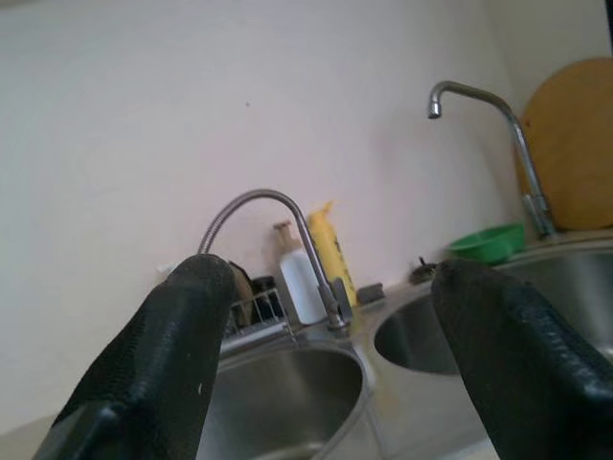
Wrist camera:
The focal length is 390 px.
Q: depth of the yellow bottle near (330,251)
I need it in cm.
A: ~71.6 centimeters
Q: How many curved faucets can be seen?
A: Two
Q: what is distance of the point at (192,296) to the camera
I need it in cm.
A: ~7.5 centimeters
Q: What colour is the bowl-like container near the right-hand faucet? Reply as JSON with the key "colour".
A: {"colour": "green"}
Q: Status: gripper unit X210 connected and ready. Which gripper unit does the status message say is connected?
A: X210
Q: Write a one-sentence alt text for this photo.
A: A tilted view from between two dark gripper fingers shows metal sinks and curved taps against a pale wall.
